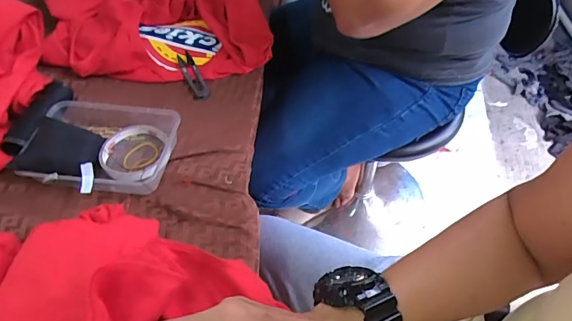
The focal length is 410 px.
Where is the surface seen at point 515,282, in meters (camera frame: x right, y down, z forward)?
(0.187, 0.099, 0.338)

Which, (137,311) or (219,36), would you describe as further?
(219,36)

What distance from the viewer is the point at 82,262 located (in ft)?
1.281

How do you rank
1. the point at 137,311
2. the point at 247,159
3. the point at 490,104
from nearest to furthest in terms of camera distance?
1. the point at 137,311
2. the point at 247,159
3. the point at 490,104

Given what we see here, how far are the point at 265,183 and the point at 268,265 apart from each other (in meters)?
0.178

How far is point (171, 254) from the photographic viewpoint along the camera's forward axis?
14.89 inches

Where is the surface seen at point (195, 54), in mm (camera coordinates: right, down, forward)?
(-142, -168, 651)

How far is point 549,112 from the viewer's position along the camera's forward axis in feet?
4.579

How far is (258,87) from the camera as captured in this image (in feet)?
2.012

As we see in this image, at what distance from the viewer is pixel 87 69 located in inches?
23.57

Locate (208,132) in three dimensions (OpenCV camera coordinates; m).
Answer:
(-0.104, -0.037, 0.553)

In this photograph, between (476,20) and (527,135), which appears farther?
(527,135)

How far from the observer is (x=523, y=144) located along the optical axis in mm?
1340

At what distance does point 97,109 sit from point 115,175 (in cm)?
10.7

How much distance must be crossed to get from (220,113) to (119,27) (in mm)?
219

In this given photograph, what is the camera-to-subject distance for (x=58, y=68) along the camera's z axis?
624 mm

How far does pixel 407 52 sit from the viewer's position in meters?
0.663

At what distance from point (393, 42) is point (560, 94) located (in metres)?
1.101

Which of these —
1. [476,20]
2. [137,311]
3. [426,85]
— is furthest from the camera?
[426,85]

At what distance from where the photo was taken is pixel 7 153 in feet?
1.683

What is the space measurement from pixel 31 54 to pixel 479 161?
4.086ft

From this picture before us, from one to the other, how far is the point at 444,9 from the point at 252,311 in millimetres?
526

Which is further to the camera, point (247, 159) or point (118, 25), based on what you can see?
point (118, 25)
